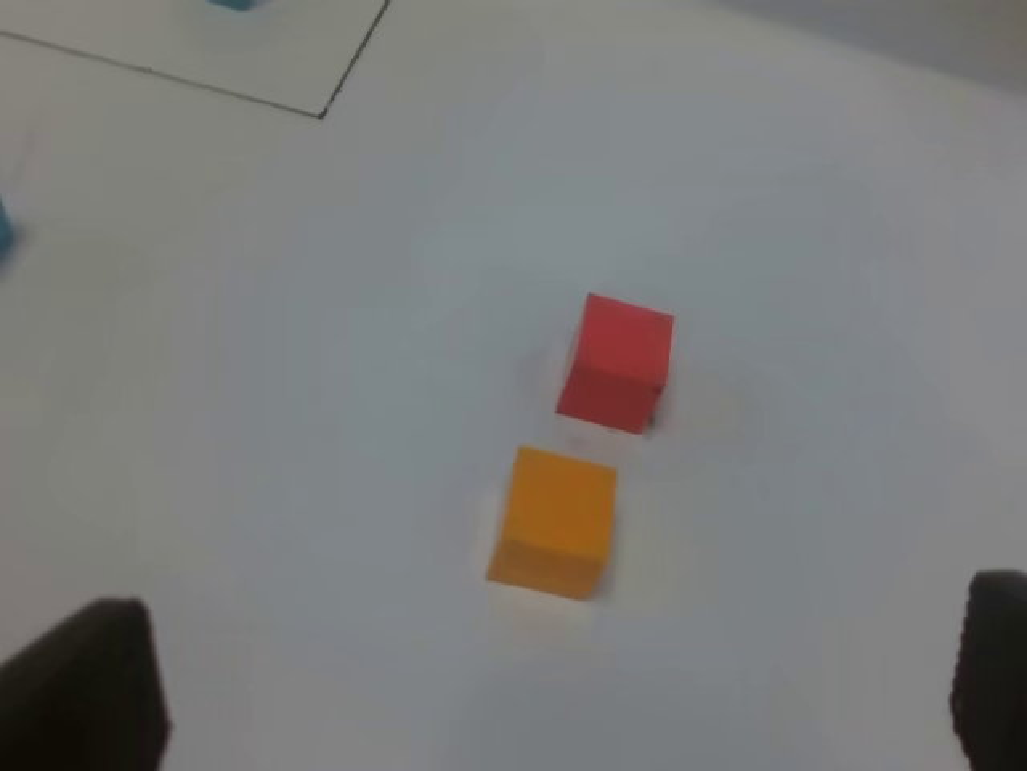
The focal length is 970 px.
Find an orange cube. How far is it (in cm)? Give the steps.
Pixel: (554, 521)
Opposite edges: (542, 592), (574, 459)
Apparent span = sqrt((574 - 542)^2 + (592 - 459)^2) = 137 px
Real span ≈ 5.3 cm
Distance = focal length * real span / apparent span = 970 * 5.3 / 137 = 37.5 cm
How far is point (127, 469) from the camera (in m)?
0.379
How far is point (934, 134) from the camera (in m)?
0.624
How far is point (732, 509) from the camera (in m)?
0.421
